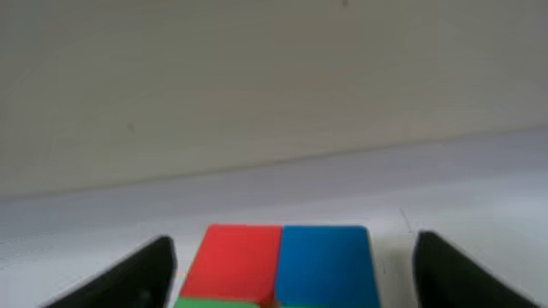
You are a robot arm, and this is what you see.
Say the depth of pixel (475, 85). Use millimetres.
200 millimeters
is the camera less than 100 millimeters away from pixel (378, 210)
No
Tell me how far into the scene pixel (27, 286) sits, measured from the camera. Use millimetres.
162 millimeters
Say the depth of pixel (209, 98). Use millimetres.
184 millimeters
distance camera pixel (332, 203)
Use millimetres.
184 millimeters
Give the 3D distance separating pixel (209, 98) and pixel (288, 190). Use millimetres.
83 millimeters
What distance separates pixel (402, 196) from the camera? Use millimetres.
182 millimeters
